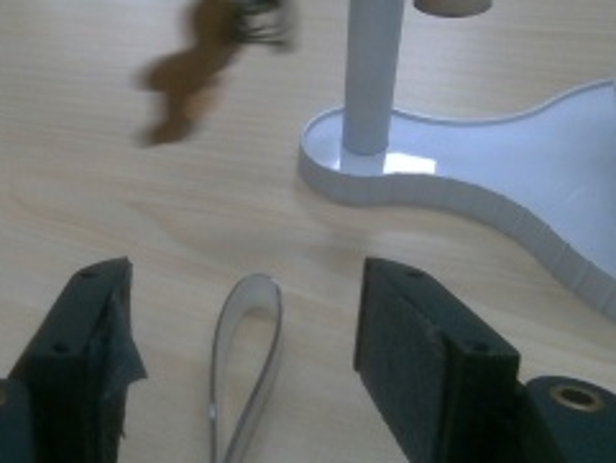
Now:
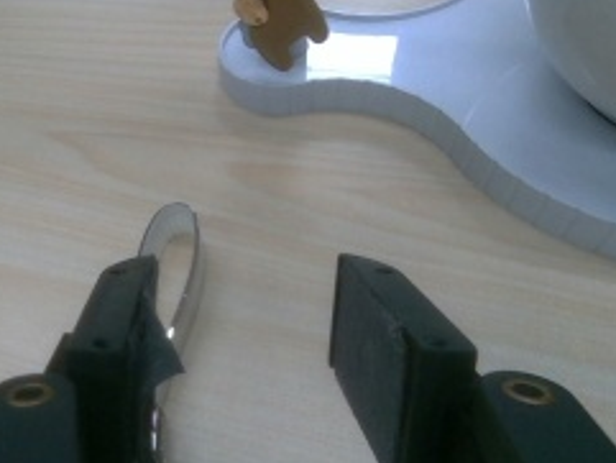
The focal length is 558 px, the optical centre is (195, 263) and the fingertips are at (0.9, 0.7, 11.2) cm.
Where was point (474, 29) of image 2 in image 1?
[557, 138]
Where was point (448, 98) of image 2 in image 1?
[533, 198]
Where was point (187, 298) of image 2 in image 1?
[266, 373]
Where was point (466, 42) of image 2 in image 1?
[550, 149]
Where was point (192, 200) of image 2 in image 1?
[272, 276]
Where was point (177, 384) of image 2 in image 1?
[249, 461]
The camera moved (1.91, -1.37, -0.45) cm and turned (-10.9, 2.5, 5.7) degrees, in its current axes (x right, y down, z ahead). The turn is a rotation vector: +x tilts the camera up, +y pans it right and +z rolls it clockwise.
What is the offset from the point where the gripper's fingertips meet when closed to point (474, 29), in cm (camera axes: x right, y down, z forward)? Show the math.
Same point in image 1: (557, 138)
Lens distortion: small
Without the rotation = (557, 138) rotated by (10.9, -2.5, -5.7) degrees = (527, -11)
Disparity in x = 527 - 474 = 53 px
Pixels from centre = 527 - 195 = 332 px
Depth = (focal length · move right - pixels from centre · move ahead) / disparity = (558 · 1.91 - 332 · (-0.45)) / 53 = (1065.78 - (-149.4)) / 53 = 1215.18 / 53 = 22.9 cm
Right of the camera = (x - centre x) · depth / focal length = (474 - 195) · 22.9 / 558 = 11.4 cm
Down from the camera = (y - centre y) · depth / focal length = (29 - 263) · 22.9 / 558 = -9.6 cm
From the fingertips = (right, down, depth) - fingertips = (11.4, -9.6, 22.9) - (0.9, 0.7, 11.2) = (10.5, -10.3, 11.7) cm
Between the fingers? no
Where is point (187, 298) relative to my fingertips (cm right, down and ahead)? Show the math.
Same point in image 1: (266, 373)
Lens distortion: small
Without the rotation = (266, 373) rotated by (10.9, -2.5, -5.7) degrees = (245, 259)
Disparity in x = 245 - 187 = 58 px
Pixels from centre = 245 - 195 = 50 px
Depth = (focal length · move right - pixels from centre · move ahead) / disparity = (558 · 1.91 - 50 · (-0.45)) / 58 = (1065.78 - (-22.5)) / 58 = 1088.28 / 58 = 18.8 cm
Right of the camera = (x - centre x) · depth / focal length = (187 - 195) · 18.8 / 558 = -0.3 cm
Down from the camera = (y - centre y) · depth / focal length = (298 - 263) · 18.8 / 558 = 1.2 cm
From the fingertips = (right, down, depth) - fingertips = (-0.3, 1.2, 18.8) - (0.9, 0.7, 11.2) = (-1.2, 0.5, 7.6) cm
Between the fingers? no
